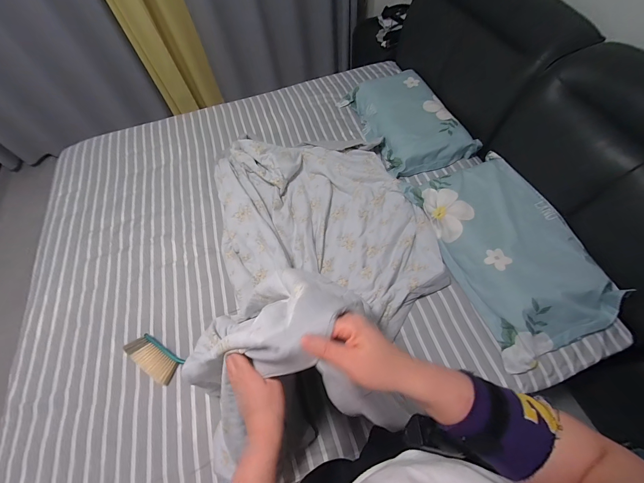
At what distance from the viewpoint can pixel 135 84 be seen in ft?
6.301

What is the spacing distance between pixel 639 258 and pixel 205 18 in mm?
2564

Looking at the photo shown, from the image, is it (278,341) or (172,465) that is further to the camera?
(172,465)

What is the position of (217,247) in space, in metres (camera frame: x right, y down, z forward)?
(-0.428, 0.026, 1.155)

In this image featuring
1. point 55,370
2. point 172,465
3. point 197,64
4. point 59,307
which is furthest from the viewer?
point 197,64

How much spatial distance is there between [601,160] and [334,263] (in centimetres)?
103.0

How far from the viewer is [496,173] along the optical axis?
111.7 centimetres

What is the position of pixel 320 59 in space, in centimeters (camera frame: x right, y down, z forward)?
(-1.4, -146.6, 227.7)

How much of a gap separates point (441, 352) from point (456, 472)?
60.5cm

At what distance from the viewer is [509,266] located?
3.031 feet

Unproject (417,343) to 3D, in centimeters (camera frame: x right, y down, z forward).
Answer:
(31.3, 33.6, 92.6)

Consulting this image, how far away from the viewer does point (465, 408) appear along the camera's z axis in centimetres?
28.4

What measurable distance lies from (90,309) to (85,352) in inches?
6.27

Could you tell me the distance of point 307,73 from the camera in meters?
2.313

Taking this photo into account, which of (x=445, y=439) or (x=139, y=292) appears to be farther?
(x=139, y=292)

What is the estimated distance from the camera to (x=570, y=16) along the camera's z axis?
3.444 ft

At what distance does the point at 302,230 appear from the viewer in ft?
3.672

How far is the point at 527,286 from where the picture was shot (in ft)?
2.884

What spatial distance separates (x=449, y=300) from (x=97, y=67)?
243.2 cm

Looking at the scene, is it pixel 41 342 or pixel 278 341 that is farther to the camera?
pixel 41 342

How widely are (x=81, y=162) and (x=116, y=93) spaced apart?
803mm

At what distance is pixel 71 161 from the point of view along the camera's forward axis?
1.451 m

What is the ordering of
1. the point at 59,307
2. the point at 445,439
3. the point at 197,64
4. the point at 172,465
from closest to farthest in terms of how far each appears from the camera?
the point at 445,439
the point at 172,465
the point at 59,307
the point at 197,64
